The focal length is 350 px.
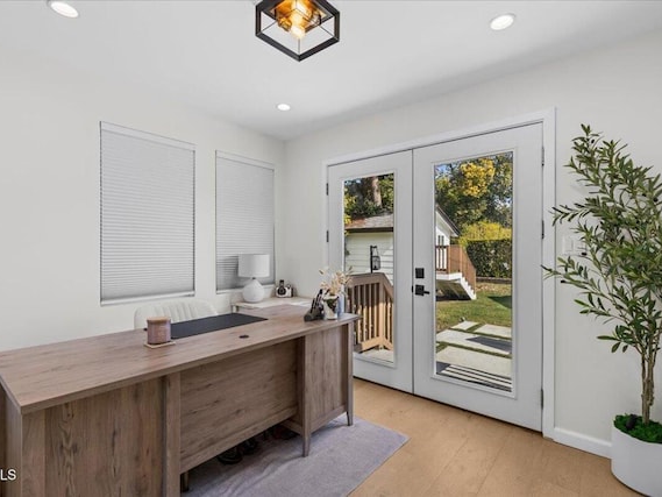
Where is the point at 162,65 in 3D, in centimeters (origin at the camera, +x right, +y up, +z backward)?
(-125, 135, -264)

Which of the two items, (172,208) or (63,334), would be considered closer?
(63,334)

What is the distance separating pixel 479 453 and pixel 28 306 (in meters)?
3.22

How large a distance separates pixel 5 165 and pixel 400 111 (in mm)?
3058

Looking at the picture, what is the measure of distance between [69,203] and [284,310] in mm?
1794

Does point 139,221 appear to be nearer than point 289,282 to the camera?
Yes

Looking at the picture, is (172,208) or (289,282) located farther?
(289,282)

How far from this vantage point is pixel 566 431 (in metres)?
2.39

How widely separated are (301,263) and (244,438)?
231cm

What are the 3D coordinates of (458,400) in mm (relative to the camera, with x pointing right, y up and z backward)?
(1063, -1266, -2915)

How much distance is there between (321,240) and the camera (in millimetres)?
3940

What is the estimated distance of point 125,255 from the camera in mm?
2993

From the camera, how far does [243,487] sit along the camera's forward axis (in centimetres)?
198

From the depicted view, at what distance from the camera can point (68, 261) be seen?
266 centimetres

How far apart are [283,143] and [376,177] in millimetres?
1507

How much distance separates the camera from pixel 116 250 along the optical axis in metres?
2.94

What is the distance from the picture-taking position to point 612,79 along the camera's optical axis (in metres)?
2.25

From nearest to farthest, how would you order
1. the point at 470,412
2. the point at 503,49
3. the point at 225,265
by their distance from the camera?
1. the point at 503,49
2. the point at 470,412
3. the point at 225,265

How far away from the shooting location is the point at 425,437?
8.27ft

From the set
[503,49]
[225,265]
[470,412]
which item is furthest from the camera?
[225,265]

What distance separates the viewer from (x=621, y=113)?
2207 millimetres

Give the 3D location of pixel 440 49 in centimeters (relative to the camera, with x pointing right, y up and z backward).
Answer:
(74, 134, -237)

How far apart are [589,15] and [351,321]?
2.36m
